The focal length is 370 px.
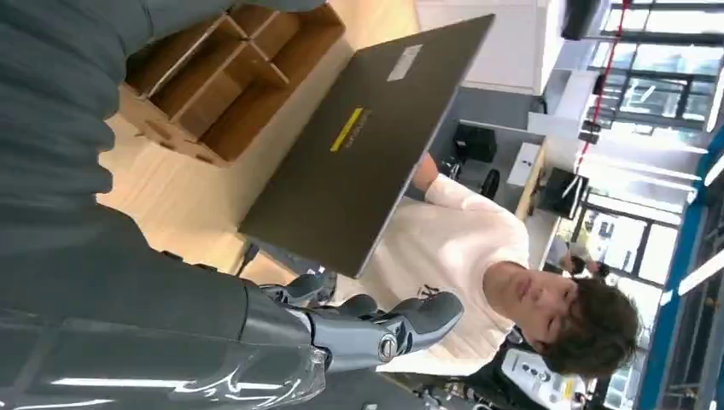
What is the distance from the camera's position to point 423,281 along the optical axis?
0.95m

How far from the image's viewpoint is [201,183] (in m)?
0.46

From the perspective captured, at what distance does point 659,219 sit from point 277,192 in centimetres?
637.5

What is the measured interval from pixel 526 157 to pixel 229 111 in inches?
111.94

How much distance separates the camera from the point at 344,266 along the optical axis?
0.35m

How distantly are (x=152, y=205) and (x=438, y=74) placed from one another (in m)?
0.36

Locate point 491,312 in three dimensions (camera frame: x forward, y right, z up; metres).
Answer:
(0.861, 0.301, -0.244)

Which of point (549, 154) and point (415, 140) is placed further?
point (549, 154)

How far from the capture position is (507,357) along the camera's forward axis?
186.3cm

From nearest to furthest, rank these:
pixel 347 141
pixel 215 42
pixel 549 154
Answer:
pixel 215 42 < pixel 347 141 < pixel 549 154

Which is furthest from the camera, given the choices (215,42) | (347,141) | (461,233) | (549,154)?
(549,154)

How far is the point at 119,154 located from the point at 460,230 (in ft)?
2.57

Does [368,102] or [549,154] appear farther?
[549,154]

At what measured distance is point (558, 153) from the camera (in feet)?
9.64

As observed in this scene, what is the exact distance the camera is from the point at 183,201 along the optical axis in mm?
448

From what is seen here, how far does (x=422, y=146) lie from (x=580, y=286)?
53.4 centimetres

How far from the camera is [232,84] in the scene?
14.42 inches

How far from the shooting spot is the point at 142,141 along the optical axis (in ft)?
1.27

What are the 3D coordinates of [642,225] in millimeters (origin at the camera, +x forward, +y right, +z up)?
(5185, 3967, -246)

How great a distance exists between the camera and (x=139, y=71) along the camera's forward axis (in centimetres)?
29.2

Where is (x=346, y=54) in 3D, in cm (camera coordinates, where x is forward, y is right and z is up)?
(59.7, -2.7, 24.9)

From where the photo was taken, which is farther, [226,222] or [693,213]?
[693,213]

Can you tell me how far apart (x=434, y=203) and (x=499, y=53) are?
0.43 m
